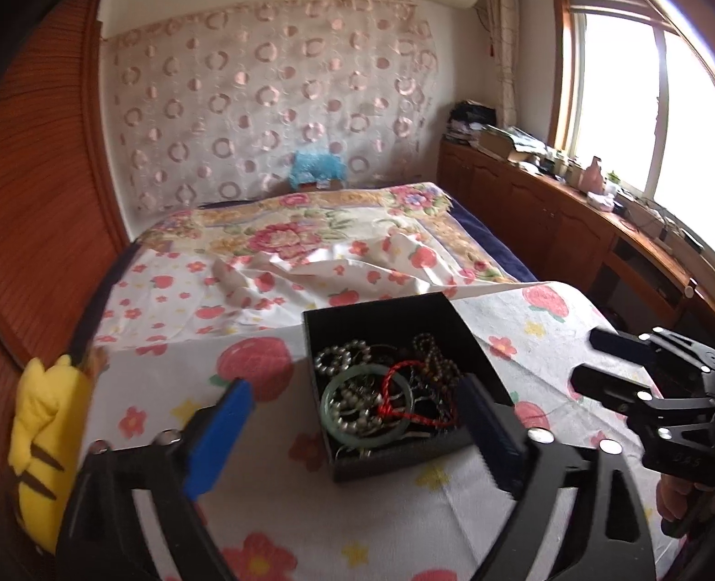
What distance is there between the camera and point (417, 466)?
177mm

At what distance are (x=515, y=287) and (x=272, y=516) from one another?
0.407m

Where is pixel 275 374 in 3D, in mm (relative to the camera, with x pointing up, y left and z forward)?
(-76, 74, 239)

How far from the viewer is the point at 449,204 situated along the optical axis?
1237mm

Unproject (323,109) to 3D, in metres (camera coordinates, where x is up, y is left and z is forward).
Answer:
(1.229, 0.227, 1.609)

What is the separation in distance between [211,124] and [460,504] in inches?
80.35

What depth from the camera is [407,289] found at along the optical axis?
675mm

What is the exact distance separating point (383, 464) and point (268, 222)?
1.091 meters

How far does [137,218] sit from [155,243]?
3.794 ft

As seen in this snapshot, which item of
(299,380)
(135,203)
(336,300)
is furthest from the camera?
(135,203)

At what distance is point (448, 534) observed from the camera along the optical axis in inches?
5.20

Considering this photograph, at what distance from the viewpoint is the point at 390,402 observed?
0.207 metres

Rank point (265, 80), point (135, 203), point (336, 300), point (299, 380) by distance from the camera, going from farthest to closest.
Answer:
point (135, 203) → point (265, 80) → point (336, 300) → point (299, 380)

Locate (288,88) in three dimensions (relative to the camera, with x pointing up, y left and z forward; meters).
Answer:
(1.318, 0.437, 1.440)

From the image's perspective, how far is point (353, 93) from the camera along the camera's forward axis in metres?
1.568

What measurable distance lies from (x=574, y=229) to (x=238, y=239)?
59.12 inches

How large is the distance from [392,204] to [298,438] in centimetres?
119.2

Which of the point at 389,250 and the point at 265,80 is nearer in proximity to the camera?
the point at 389,250

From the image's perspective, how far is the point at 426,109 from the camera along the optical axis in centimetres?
172.6

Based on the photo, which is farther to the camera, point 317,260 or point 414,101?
point 414,101

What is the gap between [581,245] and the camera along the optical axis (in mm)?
1014

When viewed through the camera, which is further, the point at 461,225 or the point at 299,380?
the point at 461,225

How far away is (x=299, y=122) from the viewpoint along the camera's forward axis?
5.319ft
